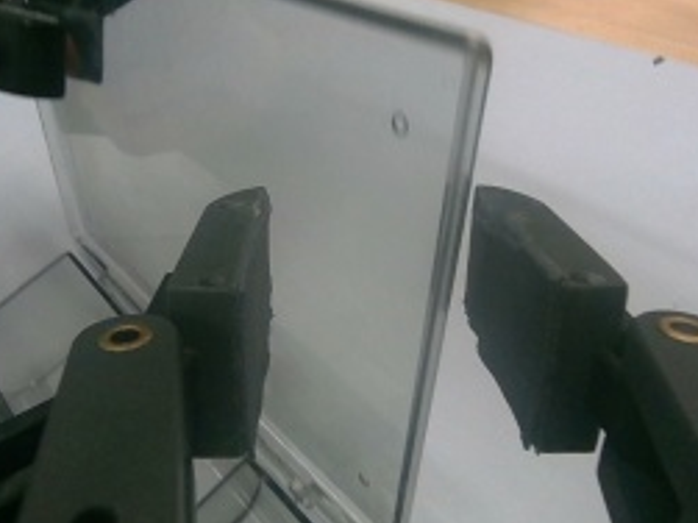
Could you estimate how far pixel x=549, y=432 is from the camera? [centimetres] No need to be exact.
8
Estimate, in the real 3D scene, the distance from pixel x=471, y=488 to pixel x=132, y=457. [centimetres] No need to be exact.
16
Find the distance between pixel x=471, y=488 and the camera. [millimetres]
196
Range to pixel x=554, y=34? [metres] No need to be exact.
0.33
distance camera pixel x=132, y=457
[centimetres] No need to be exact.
6
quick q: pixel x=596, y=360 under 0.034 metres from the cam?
No
